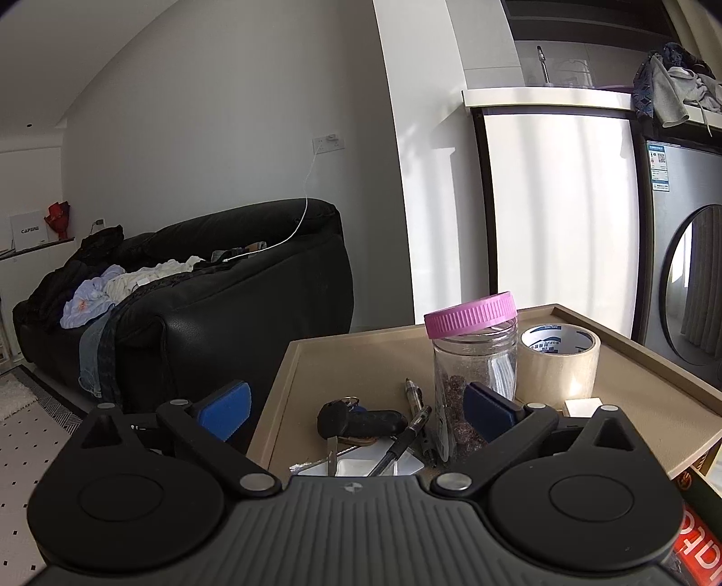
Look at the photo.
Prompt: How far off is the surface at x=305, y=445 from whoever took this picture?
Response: I'd say 26.4 cm.

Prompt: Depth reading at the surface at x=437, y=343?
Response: It's about 21.2 cm away.

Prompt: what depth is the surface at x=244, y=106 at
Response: Approximately 160.8 cm.

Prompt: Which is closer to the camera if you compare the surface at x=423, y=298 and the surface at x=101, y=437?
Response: The surface at x=101, y=437, it seems.

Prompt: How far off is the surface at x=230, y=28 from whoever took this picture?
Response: It's about 145.8 cm away.

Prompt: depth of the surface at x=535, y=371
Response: The camera is 26.5 cm from the surface at x=535, y=371.

